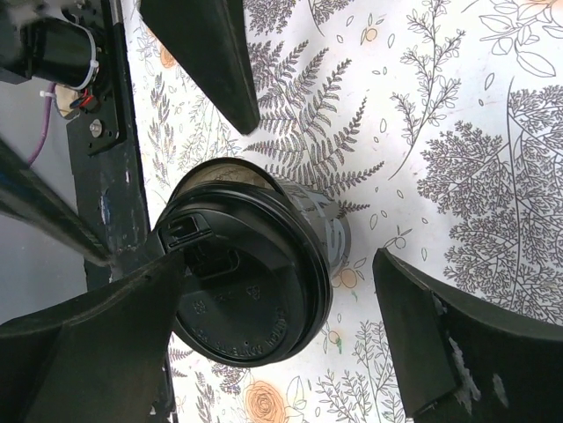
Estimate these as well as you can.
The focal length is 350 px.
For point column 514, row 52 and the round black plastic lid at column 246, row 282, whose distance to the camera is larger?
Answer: point column 514, row 52
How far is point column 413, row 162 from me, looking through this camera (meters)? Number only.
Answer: 0.205
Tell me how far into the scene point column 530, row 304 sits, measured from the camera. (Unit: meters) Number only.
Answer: 0.176
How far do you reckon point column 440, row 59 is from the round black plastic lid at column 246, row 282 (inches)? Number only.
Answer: 6.5
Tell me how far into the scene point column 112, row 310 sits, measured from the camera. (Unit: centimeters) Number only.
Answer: 8.7
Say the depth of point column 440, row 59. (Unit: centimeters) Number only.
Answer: 19.6
